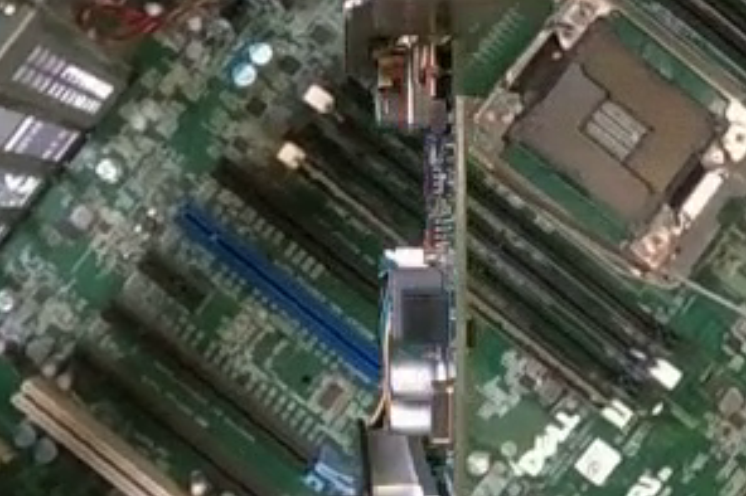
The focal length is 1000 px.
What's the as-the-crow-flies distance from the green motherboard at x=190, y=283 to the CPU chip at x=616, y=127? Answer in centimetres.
roughly 15.6cm

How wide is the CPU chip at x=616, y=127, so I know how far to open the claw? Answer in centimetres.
Roughly 5.5cm.

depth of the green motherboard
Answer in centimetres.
Around 33.7cm.

